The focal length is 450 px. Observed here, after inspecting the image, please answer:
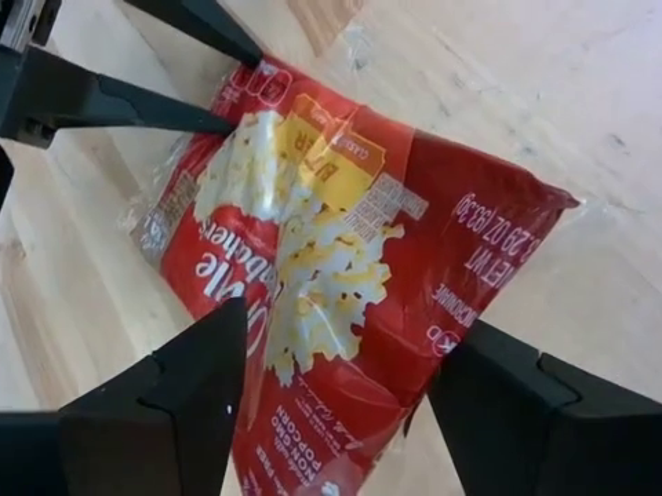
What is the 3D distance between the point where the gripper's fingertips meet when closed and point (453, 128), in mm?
76

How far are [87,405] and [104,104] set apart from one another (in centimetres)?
12.8

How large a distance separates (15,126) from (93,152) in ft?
0.301

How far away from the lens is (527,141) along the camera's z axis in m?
0.136

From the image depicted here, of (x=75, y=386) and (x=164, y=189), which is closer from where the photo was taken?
(x=164, y=189)

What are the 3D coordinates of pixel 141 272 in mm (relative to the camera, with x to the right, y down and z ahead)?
(-88, 11, 202)

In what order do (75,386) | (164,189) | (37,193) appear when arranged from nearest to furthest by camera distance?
(164,189) < (75,386) < (37,193)

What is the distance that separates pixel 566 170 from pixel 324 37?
0.317ft

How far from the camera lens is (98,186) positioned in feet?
0.723

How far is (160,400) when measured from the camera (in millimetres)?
60

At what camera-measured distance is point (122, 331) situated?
0.672 ft

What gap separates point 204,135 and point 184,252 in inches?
1.95

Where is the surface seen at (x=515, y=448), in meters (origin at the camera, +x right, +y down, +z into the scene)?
(0.027, 0.030, 0.068)

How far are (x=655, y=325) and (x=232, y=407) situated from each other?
0.355 ft

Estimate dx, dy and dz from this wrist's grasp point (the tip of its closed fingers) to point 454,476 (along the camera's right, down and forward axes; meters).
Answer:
(0.035, 0.051, 0.029)

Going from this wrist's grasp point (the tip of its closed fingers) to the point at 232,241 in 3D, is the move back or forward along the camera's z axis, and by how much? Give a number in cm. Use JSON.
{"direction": "forward", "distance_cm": 4.4}

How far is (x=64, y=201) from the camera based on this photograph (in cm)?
23.2

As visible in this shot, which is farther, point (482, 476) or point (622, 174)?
point (622, 174)

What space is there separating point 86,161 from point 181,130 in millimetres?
92

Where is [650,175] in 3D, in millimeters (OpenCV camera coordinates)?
(83, -19, 123)

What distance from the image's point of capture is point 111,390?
6.2cm

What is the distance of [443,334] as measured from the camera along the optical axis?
3.39 inches

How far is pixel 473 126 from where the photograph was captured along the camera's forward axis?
14.3 cm

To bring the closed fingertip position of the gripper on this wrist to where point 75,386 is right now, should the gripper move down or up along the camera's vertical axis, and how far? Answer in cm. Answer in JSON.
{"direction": "down", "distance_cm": 5.2}

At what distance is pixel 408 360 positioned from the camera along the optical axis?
0.086 meters

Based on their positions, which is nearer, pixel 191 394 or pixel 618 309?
pixel 191 394

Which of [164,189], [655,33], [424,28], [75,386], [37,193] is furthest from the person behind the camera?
[37,193]
